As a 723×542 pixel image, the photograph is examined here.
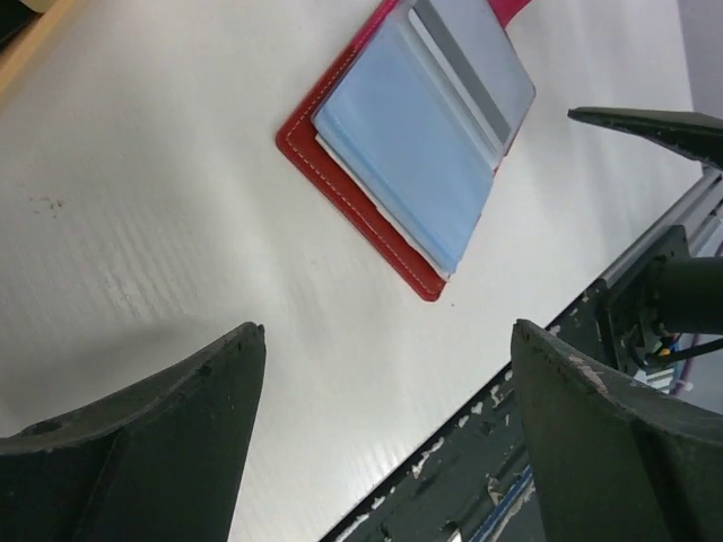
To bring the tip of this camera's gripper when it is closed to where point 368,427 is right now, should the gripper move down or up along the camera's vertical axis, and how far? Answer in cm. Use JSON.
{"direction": "down", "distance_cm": 4.6}

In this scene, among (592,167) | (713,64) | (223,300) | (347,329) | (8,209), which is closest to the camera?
(8,209)

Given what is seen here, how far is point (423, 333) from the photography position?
22.6 cm

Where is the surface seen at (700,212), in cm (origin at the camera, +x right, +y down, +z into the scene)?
(37.9, -6.5, 51.8)

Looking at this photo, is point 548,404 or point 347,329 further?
point 347,329

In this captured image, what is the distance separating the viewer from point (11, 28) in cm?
12.5

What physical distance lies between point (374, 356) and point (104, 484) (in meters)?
0.145

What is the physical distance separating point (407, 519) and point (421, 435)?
37 millimetres

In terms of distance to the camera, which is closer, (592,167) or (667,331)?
(592,167)

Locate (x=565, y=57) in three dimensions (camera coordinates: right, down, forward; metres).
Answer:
(0.141, -0.147, 0.326)

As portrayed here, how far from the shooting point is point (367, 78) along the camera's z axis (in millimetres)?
200

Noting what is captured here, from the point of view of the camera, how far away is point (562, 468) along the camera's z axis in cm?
10.1

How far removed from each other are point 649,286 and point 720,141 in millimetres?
214

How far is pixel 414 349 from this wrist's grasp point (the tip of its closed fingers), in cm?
7.6

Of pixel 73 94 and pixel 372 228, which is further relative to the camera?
pixel 372 228

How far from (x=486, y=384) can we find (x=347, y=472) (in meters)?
0.097

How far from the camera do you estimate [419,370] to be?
0.224 metres

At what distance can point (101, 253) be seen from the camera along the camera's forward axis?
0.143 meters

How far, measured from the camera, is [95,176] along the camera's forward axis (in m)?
0.143

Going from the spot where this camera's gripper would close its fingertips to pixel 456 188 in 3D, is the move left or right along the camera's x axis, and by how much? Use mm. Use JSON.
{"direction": "right", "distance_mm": 38}

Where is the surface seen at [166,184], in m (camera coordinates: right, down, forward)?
(-0.060, -0.027, 0.155)

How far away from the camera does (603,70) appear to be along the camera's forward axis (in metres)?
0.366

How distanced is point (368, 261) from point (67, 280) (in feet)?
0.356

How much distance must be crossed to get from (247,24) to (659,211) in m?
0.409

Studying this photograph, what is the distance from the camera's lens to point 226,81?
169 millimetres

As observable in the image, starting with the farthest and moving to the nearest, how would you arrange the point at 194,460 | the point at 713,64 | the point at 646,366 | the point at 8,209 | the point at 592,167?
the point at 713,64 → the point at 646,366 → the point at 592,167 → the point at 8,209 → the point at 194,460

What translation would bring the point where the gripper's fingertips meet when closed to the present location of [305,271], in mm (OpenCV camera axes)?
(-29, -19, 38)
